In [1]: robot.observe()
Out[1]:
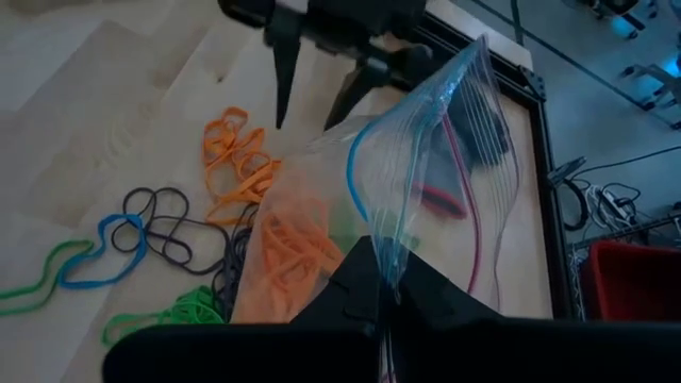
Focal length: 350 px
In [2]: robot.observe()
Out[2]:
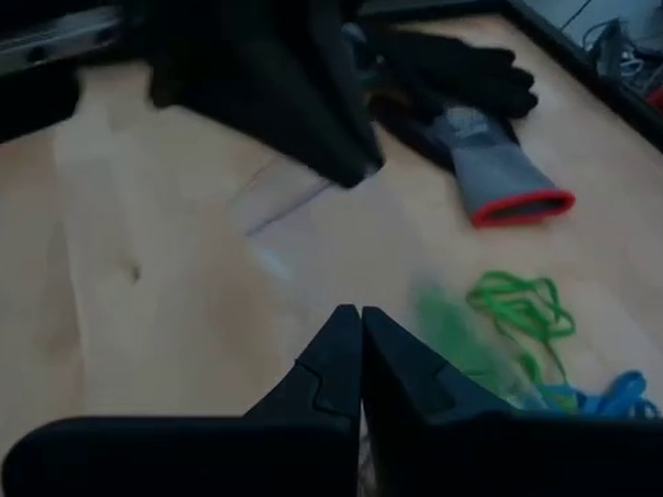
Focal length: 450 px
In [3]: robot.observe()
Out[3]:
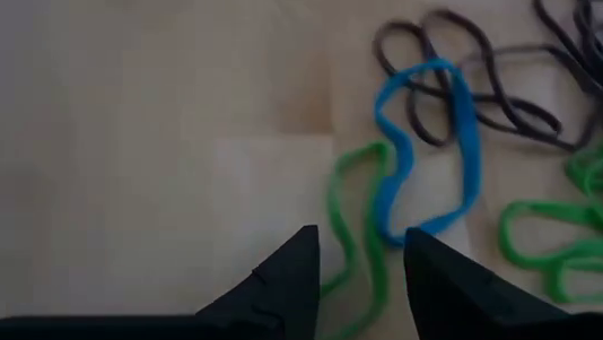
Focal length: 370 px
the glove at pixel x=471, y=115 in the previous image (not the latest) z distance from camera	16.3 inches
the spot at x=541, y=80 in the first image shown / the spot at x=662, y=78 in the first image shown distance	150.2 inches
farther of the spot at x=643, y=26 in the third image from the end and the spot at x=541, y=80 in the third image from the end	The spot at x=643, y=26 in the third image from the end
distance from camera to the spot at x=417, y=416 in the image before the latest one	2.3 inches
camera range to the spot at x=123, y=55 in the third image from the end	13.5 inches
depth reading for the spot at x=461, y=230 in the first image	17.1 inches
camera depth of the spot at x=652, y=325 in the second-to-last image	12.5 inches
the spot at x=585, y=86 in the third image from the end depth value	110.2 inches
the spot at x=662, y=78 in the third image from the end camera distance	128.3 inches
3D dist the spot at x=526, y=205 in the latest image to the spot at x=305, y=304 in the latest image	3.6 inches
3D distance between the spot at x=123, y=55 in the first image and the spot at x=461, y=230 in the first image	16.6 inches
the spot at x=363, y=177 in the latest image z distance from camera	4.9 inches
